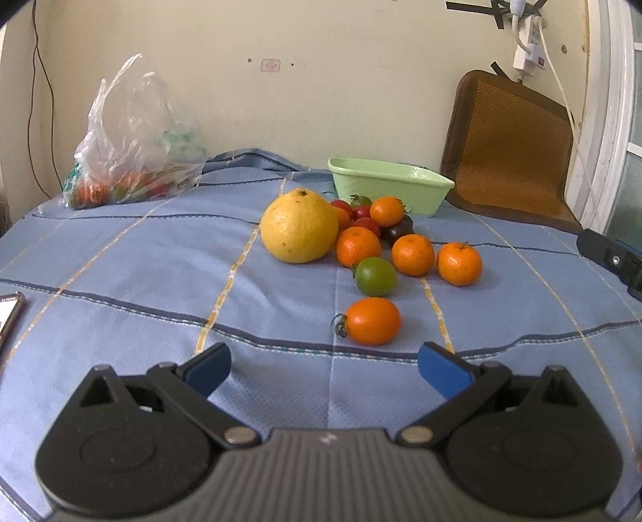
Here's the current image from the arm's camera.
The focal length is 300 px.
1. The brown cushion seen at 510,145 stays put; if you carried the green tomato seen at 375,276 there, would you move it right or left across the image?
Right.
2. Is the big yellow citrus seen at 299,226 slimmer than 4 centimeters? Answer yes or no.
No.
3. Which horizontal direction does the brown cushion seen at 510,145 take toward the empty light green basin seen at 389,183 in this image, right or left?
Left.
4. is the orange tomato seen at 372,320 down or up from the empty light green basin seen at 389,183 in the frame
Down.
